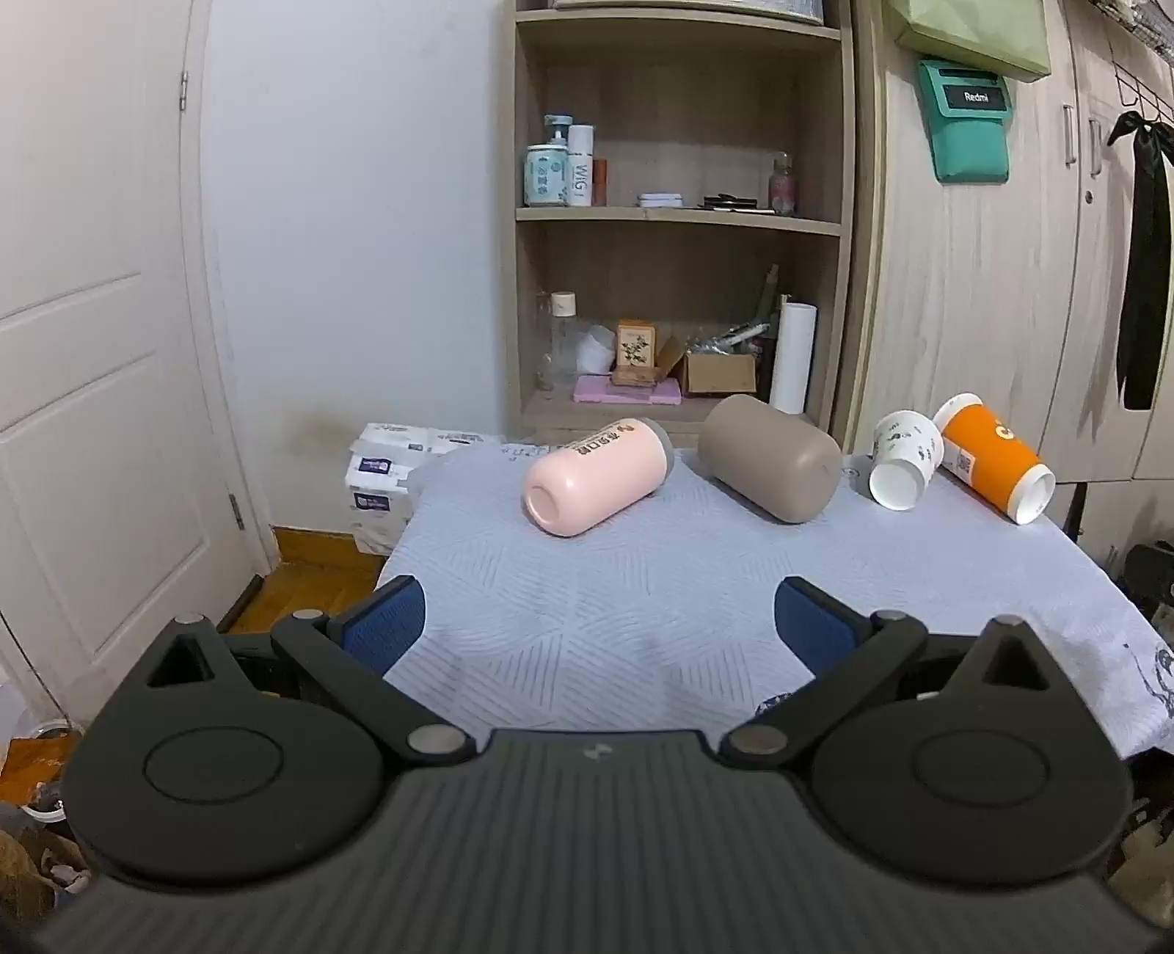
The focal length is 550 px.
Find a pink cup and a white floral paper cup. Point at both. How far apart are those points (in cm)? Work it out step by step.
Pink cup: at (594, 478), depth ≈ 37.6 cm
White floral paper cup: at (904, 459), depth ≈ 40.2 cm
Offset in the image plane ≈ 25.7 cm
Depth offset = 40.2 - 37.6 = 2.6 cm
Distance = √(offset in the image plane² + depth offset²) = √(25.7² + 2.6²) = 25.8 cm
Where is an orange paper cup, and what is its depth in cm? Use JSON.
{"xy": [990, 459], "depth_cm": 41.4}
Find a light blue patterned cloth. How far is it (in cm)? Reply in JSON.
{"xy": [624, 588], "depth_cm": 33.8}
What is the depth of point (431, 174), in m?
0.985
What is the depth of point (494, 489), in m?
0.447
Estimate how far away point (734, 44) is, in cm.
65.0
